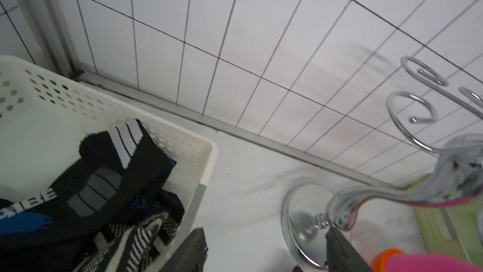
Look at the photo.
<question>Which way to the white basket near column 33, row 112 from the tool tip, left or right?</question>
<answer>left</answer>
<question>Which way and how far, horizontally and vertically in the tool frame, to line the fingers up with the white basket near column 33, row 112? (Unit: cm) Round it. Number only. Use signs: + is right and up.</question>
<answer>(-34, -3)</answer>
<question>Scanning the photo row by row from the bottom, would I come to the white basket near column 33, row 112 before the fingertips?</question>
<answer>no</answer>
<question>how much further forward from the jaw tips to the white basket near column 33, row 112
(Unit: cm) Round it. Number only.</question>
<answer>21</answer>
